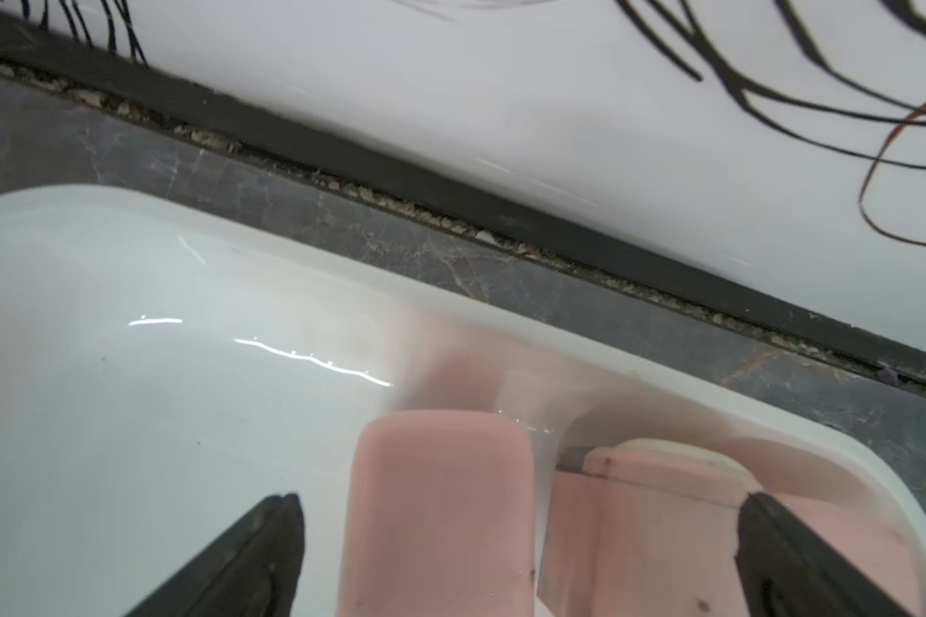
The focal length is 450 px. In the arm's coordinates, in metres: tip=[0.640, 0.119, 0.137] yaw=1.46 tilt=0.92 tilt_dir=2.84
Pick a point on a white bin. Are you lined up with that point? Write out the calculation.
White bin: pixel (57, 360)
Going straight down, the gripper lands at: (489, 508)
Gap right in the picture ≈ -0.145 m
Gap up in the picture ≈ 0.040 m
Picture right, in the arm's axes = (cos(yaw), sin(yaw)) = (cos(1.46), sin(1.46)) = (0.111, 0.994)
Picture up, in the arm's axes = (-sin(yaw), cos(yaw)) = (-0.994, 0.111)
Move = gap right × picture right + gap up × picture up = -0.145 × (0.111, 0.994) + 0.040 × (-0.994, 0.111) = (-0.056, -0.140) m
New position = tip + move = (0.640, 0.119) + (-0.056, -0.140) = (0.584, -0.021) m
Distance to move = √((-0.056)² + (-0.140)²) = 0.151 m
Lined up (within 0.02 m)? 0.151 ≥ 0.02, so no
